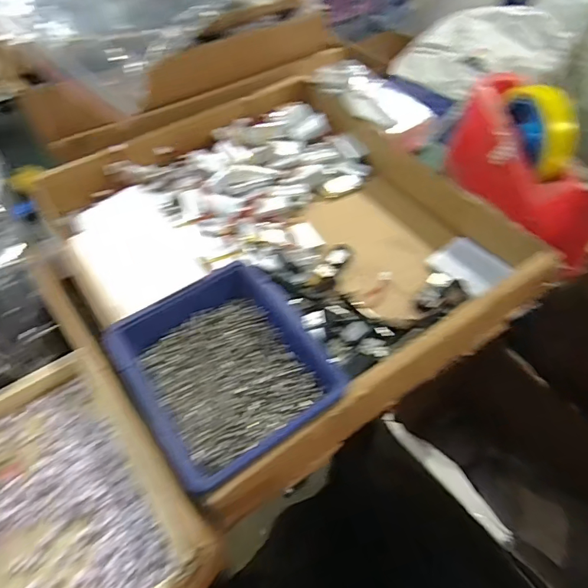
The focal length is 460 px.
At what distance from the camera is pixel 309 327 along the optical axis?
0.372m

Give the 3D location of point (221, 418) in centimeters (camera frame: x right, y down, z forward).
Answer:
(-5.2, 8.9, 32.9)

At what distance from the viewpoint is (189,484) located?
0.279 metres

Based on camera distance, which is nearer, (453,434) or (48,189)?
(48,189)

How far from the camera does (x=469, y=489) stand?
693 mm

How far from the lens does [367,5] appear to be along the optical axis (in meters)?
1.662

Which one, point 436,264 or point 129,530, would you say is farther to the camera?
point 436,264

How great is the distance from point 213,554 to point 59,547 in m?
0.106

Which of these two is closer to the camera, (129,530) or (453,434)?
(129,530)

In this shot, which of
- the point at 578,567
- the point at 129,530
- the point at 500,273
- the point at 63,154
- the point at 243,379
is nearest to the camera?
the point at 129,530

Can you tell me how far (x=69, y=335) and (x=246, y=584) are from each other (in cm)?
46.2

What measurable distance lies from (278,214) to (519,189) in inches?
9.19

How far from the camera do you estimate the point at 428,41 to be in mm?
1264

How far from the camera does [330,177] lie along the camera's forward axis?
0.524 meters

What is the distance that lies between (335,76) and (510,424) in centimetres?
70.2

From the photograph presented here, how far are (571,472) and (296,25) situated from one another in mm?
830

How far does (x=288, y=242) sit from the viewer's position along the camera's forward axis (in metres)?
0.457

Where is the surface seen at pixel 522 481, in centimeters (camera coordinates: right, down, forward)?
(43.7, 35.9, 88.0)

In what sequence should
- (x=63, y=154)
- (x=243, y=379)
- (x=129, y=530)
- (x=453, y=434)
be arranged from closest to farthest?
(x=129, y=530) → (x=243, y=379) → (x=63, y=154) → (x=453, y=434)

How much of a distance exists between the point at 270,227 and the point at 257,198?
38mm

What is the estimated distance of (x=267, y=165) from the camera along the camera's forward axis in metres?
0.525

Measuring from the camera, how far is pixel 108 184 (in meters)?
0.495

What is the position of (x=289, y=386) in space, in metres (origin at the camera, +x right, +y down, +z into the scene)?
(-0.003, 0.068, 0.339)
